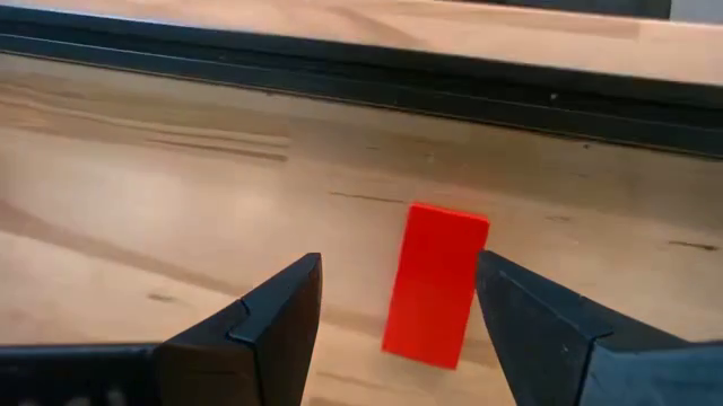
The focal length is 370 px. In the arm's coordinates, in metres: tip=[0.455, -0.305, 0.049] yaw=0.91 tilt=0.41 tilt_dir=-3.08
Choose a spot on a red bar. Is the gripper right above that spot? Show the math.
Red bar: pixel (435, 285)
Where the gripper would land: (419, 248)
Error right in the picture ≈ 0.007 m
Error up in the picture ≈ -0.015 m
Picture right, in the arm's axes = (cos(yaw), sin(yaw)) = (cos(0.91), sin(0.91)) = (0.614, 0.790)
Picture up, in the arm's axes = (-sin(yaw), cos(yaw)) = (-0.790, 0.614)
Move = error right × picture right + error up × picture up = 0.007 × (0.614, 0.790) + (-0.015) × (-0.790, 0.614) = (0.016, -0.004) m
Goal = tip + move = (0.455, -0.305) + (0.016, -0.004) = (0.471, -0.309) m
Length of the move = √(0.016² + (-0.004)²) = 0.016 m
Lined up (within 0.02 m)? 0.016 < 0.02, so yes
